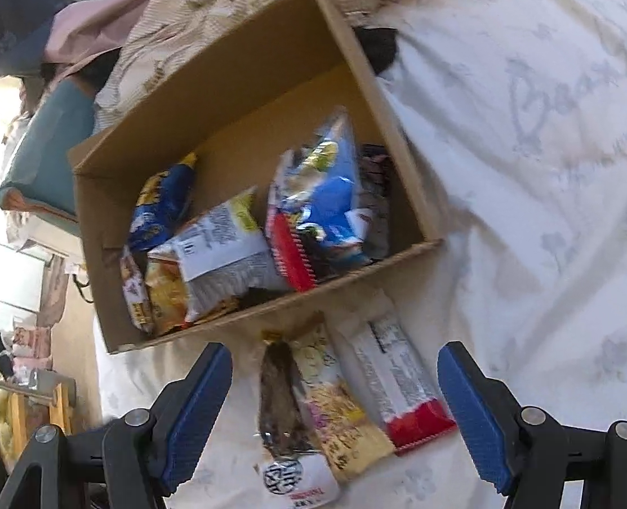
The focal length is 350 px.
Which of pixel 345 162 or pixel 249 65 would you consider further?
pixel 249 65

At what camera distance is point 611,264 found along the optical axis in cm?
15.2

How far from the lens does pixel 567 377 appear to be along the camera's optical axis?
153 mm

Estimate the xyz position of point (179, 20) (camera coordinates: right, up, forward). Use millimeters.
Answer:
(-274, 466, 542)

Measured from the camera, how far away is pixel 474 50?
0.256m

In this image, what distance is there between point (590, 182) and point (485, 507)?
220 millimetres

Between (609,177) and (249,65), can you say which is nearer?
(609,177)

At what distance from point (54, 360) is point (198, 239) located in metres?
2.248

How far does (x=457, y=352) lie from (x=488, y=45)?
0.297 meters

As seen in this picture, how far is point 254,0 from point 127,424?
0.524m

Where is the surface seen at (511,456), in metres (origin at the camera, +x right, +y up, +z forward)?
(0.043, -0.045, 0.057)

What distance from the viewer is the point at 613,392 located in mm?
132

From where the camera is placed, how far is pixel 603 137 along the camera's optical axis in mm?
170

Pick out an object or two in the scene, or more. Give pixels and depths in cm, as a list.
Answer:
- white-and-red bar (404,391): 19.9 cm
- open cardboard box (256,68): 24.6 cm
- wide white bedsheet (601,165): 16.9 cm
- yellow packet (337,406): 21.3 cm
- dark-filled packet (286,406): 23.1 cm

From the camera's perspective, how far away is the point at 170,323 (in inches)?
11.33

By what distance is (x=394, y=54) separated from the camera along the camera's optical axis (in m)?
0.308

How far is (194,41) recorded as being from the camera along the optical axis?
0.536m
